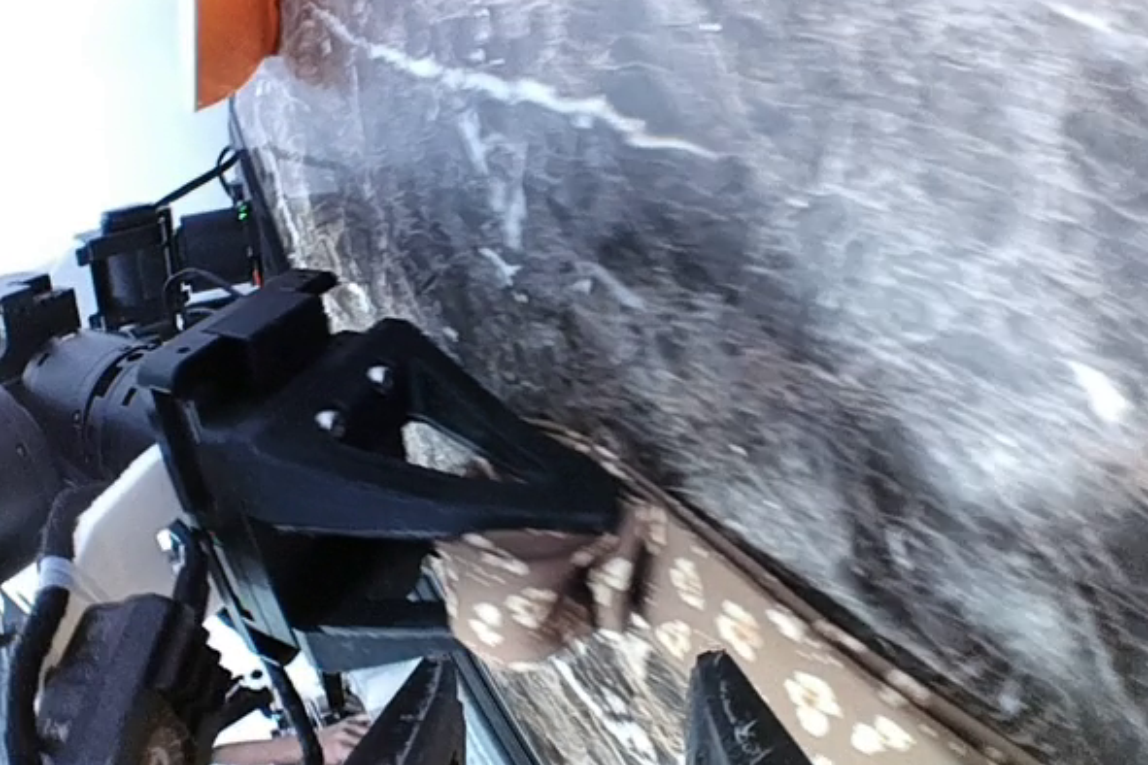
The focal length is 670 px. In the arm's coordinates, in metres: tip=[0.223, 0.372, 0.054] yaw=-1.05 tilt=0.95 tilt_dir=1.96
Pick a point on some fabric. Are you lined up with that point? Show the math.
Fabric: at (898, 748)
Going straight down, the gripper lands at: (751, 582)
Offset right in the image ≈ 0.040 m
Offset up in the image ≈ -0.013 m
Image right, in the arm's axes = (cos(yaw), sin(yaw)) = (cos(-1.05), sin(-1.05)) = (0.498, -0.867)
Image up, in the arm's axes = (-sin(yaw), cos(yaw)) = (0.867, 0.498)
Move = offset right × image right + offset up × image up = 0.040 × (0.498, -0.867) + (-0.013) × (0.867, 0.498) = (0.009, -0.041) m
Goal = tip + move = (0.223, 0.372) + (0.009, -0.041) = (0.232, 0.331) m
Distance to move = √(0.009² + (-0.041)²) = 0.042 m
Lined up (within 0.02 m)? 0.042 ≥ 0.02, so no
